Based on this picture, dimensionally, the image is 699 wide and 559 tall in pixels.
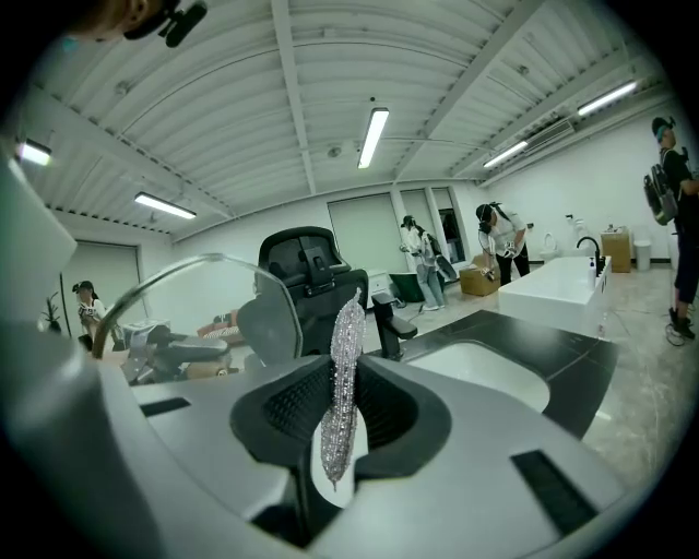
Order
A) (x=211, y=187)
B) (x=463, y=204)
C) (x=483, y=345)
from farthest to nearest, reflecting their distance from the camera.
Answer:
(x=463, y=204)
(x=211, y=187)
(x=483, y=345)

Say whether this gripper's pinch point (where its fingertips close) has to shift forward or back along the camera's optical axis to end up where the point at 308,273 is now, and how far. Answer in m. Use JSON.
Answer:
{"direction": "forward", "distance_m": 0.383}

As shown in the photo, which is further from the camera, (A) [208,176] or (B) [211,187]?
(B) [211,187]

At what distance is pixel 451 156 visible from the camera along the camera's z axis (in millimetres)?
2786

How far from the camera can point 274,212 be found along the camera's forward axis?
11.045 ft

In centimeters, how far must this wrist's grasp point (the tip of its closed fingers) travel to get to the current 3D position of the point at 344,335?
1.3

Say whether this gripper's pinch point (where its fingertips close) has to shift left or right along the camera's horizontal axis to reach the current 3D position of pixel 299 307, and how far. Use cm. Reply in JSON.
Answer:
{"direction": "left", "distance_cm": 14.6}

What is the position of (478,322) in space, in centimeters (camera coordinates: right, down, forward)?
(43.9, 15.8, 45.7)

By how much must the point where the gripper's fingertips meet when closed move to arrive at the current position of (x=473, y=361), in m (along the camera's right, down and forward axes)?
(0.316, 0.160, 0.215)

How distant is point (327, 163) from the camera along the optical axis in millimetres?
2567

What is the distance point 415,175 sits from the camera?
345.2cm

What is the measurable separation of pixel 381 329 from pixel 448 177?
472.9cm

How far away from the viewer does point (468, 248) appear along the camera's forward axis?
377.5cm

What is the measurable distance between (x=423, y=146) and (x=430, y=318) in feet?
9.43

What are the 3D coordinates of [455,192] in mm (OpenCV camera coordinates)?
(2864, -2203, 3654)

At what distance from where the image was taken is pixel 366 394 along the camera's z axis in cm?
8.9

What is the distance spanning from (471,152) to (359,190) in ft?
8.89

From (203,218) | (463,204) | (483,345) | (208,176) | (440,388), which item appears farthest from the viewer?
(463,204)

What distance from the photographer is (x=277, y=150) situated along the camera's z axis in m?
1.93

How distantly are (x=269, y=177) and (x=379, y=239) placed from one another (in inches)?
103.38

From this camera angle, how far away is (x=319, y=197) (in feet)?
11.47

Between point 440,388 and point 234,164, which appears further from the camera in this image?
point 234,164

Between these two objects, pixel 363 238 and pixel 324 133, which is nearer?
pixel 324 133

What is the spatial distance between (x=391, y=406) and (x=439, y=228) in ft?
14.88

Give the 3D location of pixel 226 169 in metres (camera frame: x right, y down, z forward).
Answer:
(-1.844, -1.610, 1.912)

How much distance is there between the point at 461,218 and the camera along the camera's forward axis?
12.172ft

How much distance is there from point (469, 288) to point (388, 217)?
2349 mm
